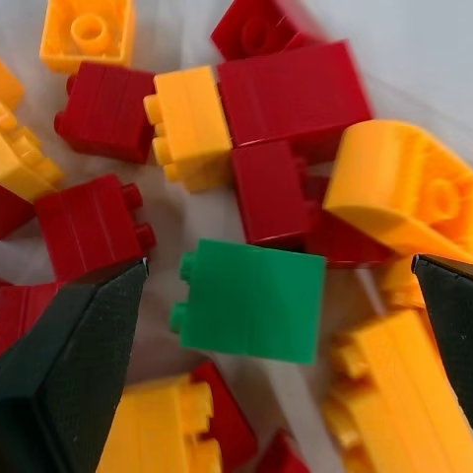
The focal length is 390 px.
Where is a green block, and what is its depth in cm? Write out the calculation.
Pixel: (254, 296)
Edges: (189, 292), (320, 310)
Span in pixels = sqrt((320 - 189)^2 + (310 - 292)^2) = 132 px
Physical span: about 3.5 cm
Distance from the camera = focal length * physical span / span in pixels = 390 * 3.5 / 132 = 10.3 cm
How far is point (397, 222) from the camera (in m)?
0.104
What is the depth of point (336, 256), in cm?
11.9
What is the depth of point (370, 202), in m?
0.102
